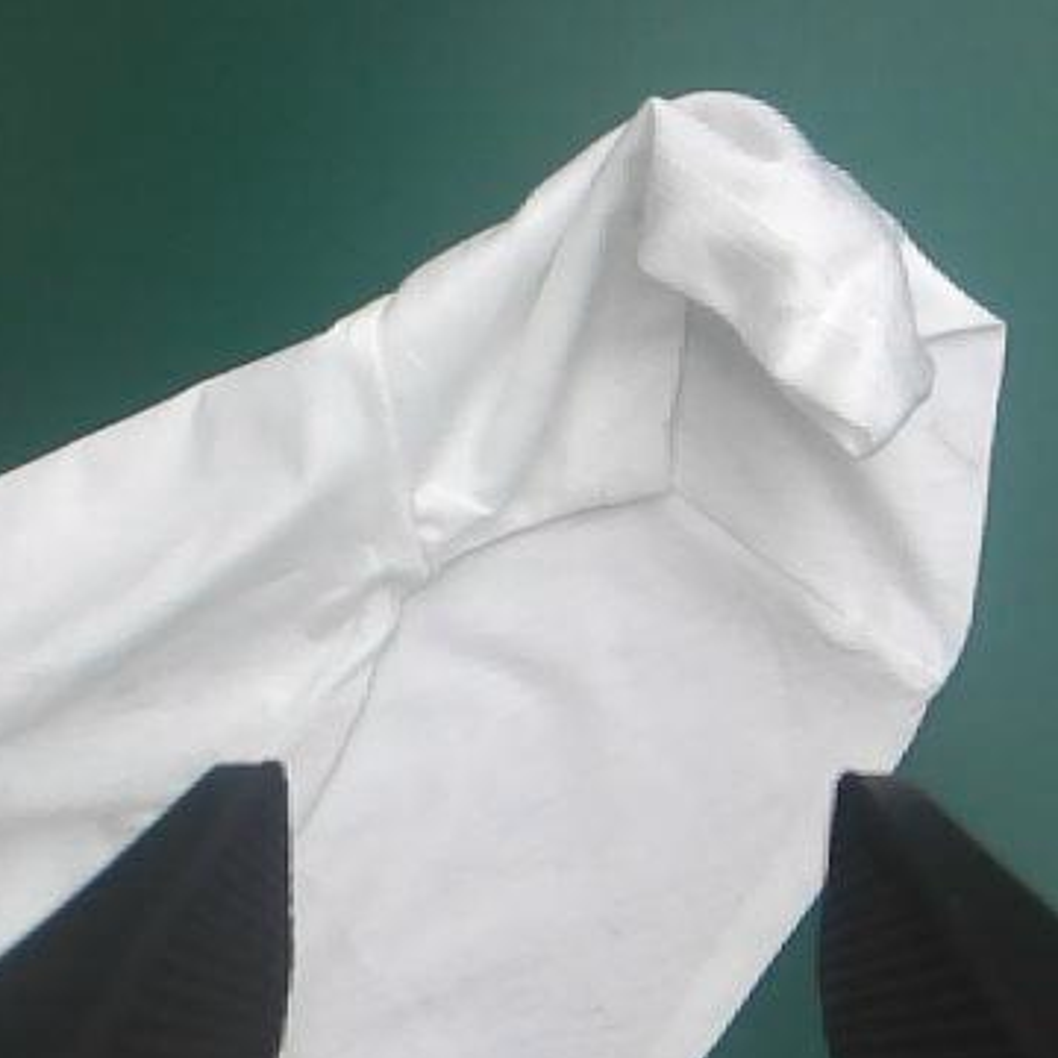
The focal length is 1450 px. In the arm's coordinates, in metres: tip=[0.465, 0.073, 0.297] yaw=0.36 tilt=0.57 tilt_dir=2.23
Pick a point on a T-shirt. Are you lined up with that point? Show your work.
T-shirt: pixel (574, 556)
Spot straight below the gripper: (708, 801)
Error right in the picture ≈ -0.031 m
Error up in the picture ≈ 0.054 m
Picture right, in the arm's axes = (cos(yaw), sin(yaw)) = (cos(0.36), sin(0.36)) = (0.936, 0.352)
Picture up, in the arm's axes = (-sin(yaw), cos(yaw)) = (-0.352, 0.936)
Move = error right × picture right + error up × picture up = -0.031 × (0.936, 0.352) + 0.054 × (-0.352, 0.936) = (-0.048, 0.040) m
New position = tip + move = (0.465, 0.073) + (-0.048, 0.040) = (0.417, 0.113) m
Distance to move = √((-0.048)² + 0.040²) = 0.062 m
Lined up (within 0.02 m)? 0.062 ≥ 0.02, so no
